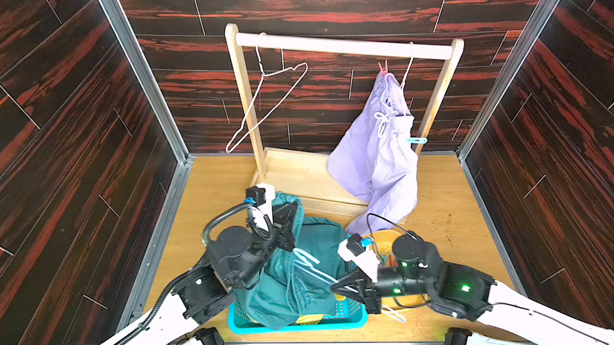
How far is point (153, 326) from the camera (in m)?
0.451
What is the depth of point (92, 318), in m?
0.752
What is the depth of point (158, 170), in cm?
106.6
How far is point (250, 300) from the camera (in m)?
0.629
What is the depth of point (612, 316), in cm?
64.6
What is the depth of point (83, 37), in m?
0.723
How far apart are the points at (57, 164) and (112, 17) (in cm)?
45.2
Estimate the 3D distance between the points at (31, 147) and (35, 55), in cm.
18.4
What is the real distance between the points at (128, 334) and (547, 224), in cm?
101.4
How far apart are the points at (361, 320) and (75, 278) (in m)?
0.696
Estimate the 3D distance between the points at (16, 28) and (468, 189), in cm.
134.2
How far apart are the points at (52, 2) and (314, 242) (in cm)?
83.0
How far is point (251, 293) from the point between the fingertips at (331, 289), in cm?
17.4
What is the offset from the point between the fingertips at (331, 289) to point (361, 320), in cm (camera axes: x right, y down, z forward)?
8.2, 11.6, 10.3
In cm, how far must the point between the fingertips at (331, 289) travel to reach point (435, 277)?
21.9
